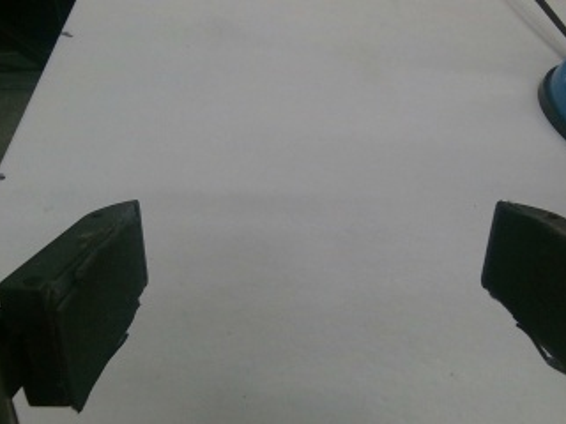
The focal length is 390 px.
Q1. Next: depth of the point at x=336, y=64 minus depth of the point at x=469, y=276. Answer in inches.
A1. 3.7 in

Q2. How far does the point at x=160, y=334 lie from the point of view of this shot? Answer in inches.
A2. 5.5 in

Q3. From this vantage point, how far off is the point at x=89, y=239? Answer in inches.
A3. 2.9 in

